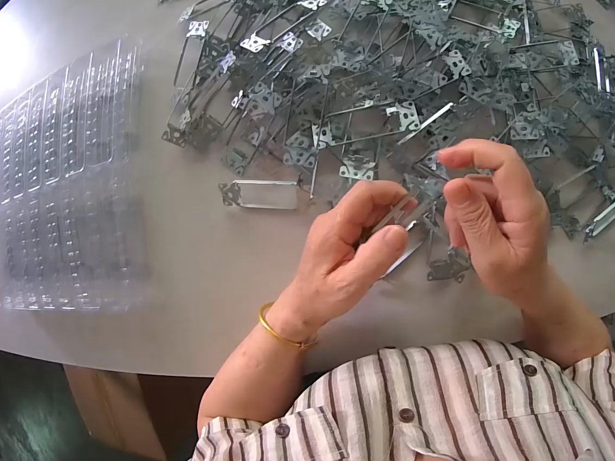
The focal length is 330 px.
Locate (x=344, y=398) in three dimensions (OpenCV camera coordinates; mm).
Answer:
(26, 136, 244)

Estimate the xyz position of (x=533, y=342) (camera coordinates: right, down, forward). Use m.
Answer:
(0.244, 0.126, 0.289)

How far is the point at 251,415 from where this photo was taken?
0.33 meters

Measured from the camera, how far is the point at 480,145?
19.2cm

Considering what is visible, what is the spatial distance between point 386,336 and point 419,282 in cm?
7.5

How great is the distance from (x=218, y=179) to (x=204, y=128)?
6.2 centimetres

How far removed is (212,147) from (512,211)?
0.32 m

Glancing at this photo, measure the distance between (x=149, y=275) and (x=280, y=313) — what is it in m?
0.20

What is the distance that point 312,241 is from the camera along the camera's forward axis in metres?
0.26

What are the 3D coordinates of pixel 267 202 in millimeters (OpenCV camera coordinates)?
(-45, -31, 365)

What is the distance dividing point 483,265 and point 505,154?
0.259 ft

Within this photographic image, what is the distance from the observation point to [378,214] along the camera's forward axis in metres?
0.27

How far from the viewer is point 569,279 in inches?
12.90

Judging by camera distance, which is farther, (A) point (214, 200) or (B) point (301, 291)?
(A) point (214, 200)

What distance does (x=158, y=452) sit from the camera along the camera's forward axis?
0.78m

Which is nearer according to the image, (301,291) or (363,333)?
(301,291)

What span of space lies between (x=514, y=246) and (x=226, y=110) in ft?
1.06

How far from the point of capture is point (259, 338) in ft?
1.05

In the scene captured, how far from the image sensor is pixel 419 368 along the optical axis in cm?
25.6

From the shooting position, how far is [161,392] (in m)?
0.75
